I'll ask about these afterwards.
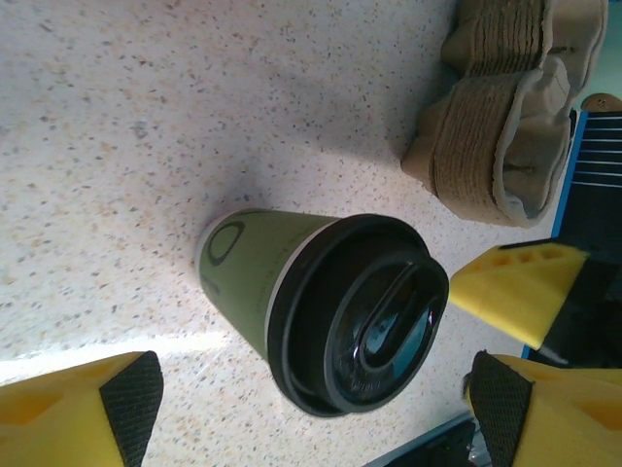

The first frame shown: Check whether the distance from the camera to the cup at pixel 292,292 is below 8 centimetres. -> no
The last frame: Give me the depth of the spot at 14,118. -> Its depth is about 15.8 centimetres.
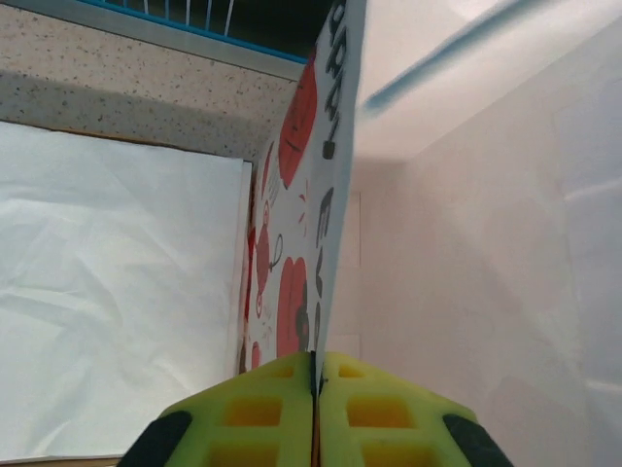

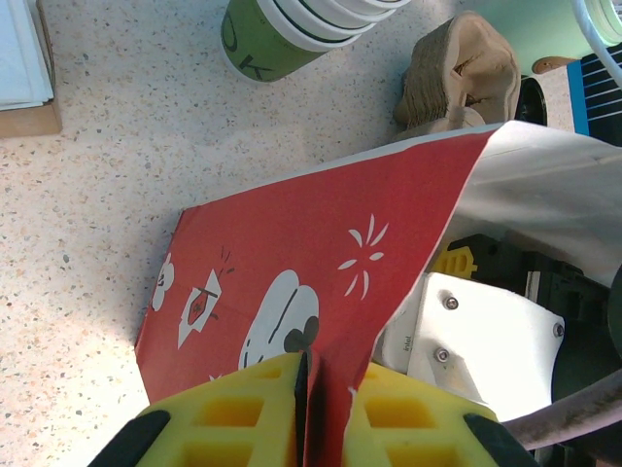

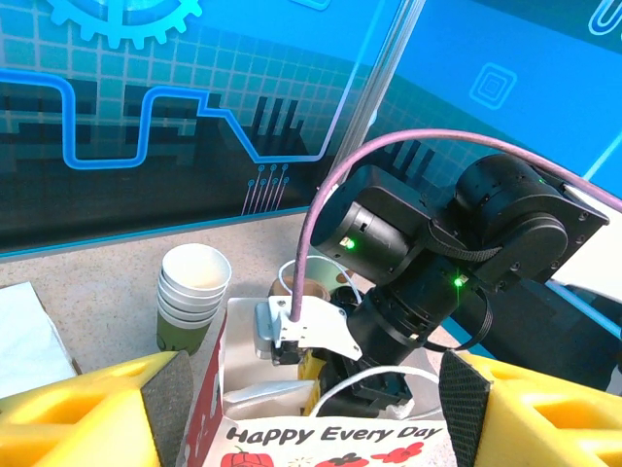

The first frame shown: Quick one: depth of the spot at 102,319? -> I'd estimate 19.6 centimetres.
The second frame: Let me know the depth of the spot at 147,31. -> The camera is 34.6 centimetres from the spot at 147,31.
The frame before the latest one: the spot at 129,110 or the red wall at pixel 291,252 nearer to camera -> Should be the red wall at pixel 291,252.
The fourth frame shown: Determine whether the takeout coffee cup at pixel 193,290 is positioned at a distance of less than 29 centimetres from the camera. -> no
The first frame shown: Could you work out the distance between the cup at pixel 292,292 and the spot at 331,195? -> 15.8 centimetres
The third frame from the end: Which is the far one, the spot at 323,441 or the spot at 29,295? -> The spot at 29,295 is deeper.
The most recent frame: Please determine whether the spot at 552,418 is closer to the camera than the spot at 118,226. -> yes
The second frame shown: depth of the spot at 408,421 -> 6.2 centimetres or so.
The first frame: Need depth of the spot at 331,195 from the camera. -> Roughly 28.4 centimetres from the viewpoint.
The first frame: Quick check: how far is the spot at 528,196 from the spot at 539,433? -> They're about 28.3 centimetres apart.
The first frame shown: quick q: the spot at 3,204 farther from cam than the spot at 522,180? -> no
